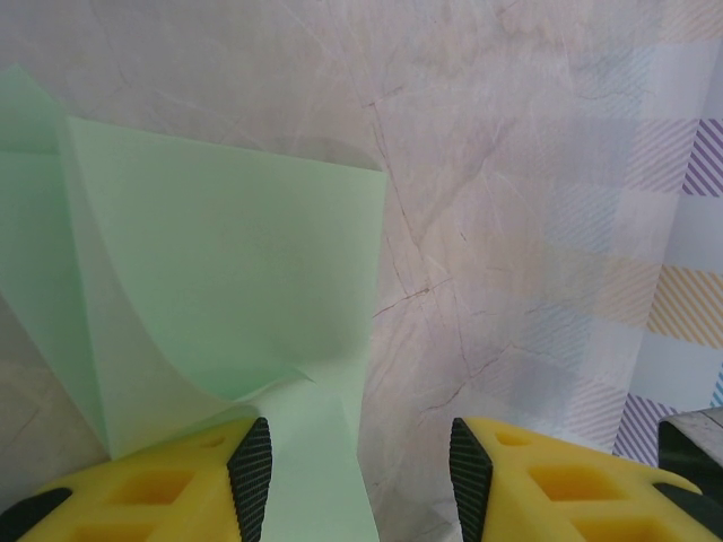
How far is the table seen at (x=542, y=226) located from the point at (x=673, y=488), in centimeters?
14.7
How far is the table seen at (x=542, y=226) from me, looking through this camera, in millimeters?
194
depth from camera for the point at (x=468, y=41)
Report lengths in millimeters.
121
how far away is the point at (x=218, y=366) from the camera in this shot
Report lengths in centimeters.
8.4
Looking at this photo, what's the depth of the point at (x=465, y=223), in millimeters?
143
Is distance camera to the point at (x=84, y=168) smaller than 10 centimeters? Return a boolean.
true
